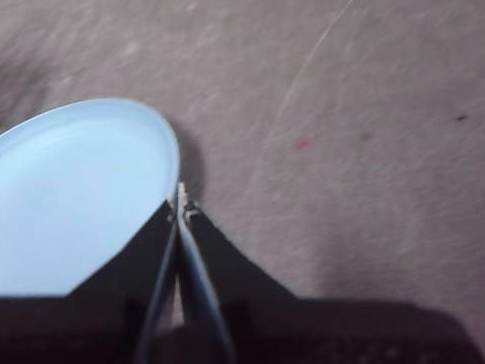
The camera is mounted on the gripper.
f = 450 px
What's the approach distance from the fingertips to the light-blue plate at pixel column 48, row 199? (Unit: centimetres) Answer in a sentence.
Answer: The forward distance from the fingertips along the approach axis to the light-blue plate at pixel column 48, row 199 is 16.4 cm.
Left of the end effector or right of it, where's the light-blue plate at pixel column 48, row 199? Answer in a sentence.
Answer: Aligning the TCP with the light-blue plate at pixel column 48, row 199 requires a shift to the left.
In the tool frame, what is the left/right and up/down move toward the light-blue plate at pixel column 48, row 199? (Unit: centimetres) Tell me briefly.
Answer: You'd move 9.1 cm to the left and 9.4 cm down.
